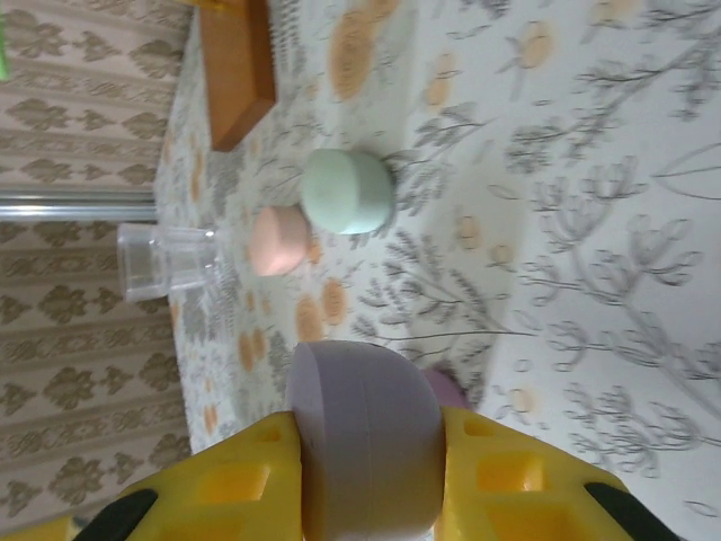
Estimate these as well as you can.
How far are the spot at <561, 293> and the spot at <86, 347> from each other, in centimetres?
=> 80.7 cm
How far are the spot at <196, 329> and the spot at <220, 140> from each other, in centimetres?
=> 30.2 cm
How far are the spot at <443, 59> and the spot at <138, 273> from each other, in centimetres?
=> 37.6 cm
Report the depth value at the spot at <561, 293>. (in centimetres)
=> 14.6 cm
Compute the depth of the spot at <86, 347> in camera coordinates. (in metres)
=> 0.737 m
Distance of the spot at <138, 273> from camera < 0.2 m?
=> nope
